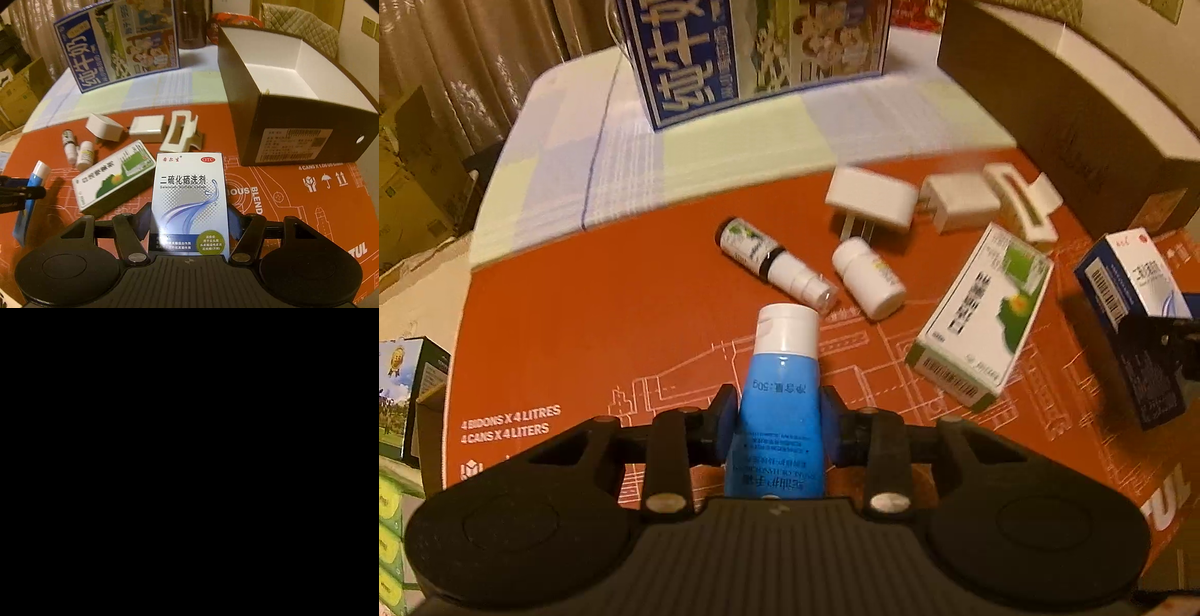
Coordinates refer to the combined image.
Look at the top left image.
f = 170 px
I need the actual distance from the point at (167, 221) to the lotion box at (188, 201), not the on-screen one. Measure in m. approximately 0.021 meters
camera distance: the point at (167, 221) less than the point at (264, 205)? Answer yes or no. yes
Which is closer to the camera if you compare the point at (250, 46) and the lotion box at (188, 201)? the lotion box at (188, 201)
